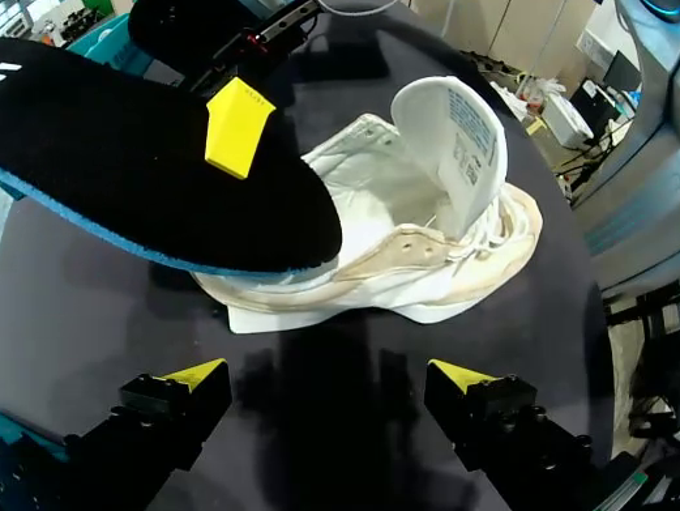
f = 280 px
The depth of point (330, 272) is 13 cm.
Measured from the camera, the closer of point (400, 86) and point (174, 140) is point (174, 140).
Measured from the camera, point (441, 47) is 42 cm away.
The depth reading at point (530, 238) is 18 cm.
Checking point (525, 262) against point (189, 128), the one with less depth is point (189, 128).
